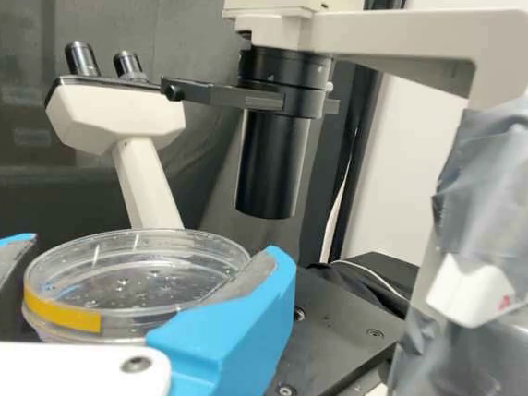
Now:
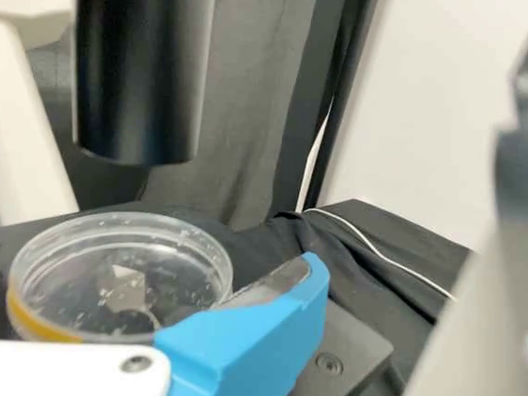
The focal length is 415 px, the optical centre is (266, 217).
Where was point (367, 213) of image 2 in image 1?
[388, 264]
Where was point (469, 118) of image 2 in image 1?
hidden
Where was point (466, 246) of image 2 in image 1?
hidden
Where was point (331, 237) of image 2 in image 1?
[358, 283]
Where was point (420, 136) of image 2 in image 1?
[424, 195]
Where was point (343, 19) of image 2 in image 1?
[351, 108]
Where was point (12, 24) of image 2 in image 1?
[152, 139]
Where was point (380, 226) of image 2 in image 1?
[398, 273]
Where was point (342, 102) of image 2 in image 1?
[356, 172]
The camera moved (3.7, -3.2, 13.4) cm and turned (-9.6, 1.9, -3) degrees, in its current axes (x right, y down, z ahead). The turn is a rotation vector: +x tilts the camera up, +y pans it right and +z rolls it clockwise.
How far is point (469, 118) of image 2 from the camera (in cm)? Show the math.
In image 1: hidden, so can't triangulate
Depth ≈ 66.3 cm
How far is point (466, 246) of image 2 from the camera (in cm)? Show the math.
In image 1: hidden, so can't triangulate
Depth ≈ 72.0 cm
